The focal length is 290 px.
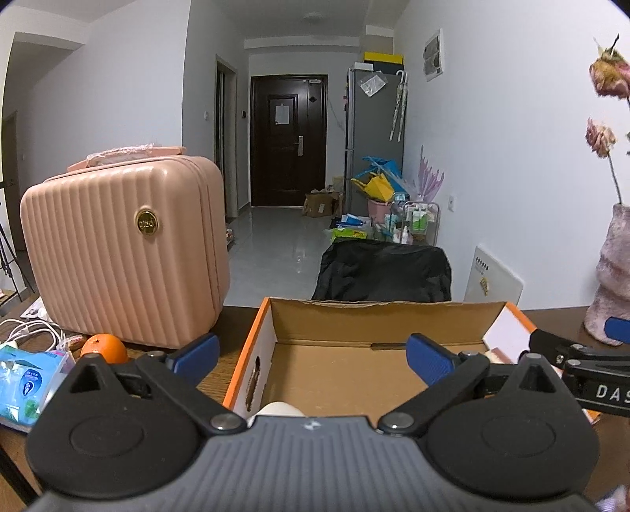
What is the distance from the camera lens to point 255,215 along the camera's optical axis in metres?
4.156

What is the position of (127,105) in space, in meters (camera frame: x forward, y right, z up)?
(2.017, -1.712, 1.451)

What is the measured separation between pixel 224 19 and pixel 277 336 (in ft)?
12.441

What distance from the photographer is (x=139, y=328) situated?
1.045ft

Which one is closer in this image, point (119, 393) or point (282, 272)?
point (119, 393)

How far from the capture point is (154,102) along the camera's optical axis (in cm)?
203.1

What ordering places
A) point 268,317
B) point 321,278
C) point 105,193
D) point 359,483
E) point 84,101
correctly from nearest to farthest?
1. point 359,483
2. point 105,193
3. point 268,317
4. point 321,278
5. point 84,101

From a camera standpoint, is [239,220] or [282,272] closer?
[282,272]

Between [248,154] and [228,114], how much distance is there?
0.963 meters

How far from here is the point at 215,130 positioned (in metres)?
2.955

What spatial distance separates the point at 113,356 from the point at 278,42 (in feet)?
14.945

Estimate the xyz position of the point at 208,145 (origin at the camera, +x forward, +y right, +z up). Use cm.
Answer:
(281.2, -111.7, 125.5)

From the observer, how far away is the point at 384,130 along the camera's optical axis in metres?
2.557

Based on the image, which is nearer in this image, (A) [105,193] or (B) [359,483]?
(B) [359,483]

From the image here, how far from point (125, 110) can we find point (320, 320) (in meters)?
2.831

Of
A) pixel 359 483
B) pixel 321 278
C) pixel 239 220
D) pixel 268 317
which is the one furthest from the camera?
pixel 239 220

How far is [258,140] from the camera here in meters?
4.249

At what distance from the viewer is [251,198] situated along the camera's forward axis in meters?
4.612

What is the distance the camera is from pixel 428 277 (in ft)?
3.467

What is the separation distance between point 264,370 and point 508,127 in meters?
1.282

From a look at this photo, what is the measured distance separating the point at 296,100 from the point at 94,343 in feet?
14.891

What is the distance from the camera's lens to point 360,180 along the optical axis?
259.4 centimetres

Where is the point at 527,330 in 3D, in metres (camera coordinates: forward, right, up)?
(0.287, 0.263, -0.082)
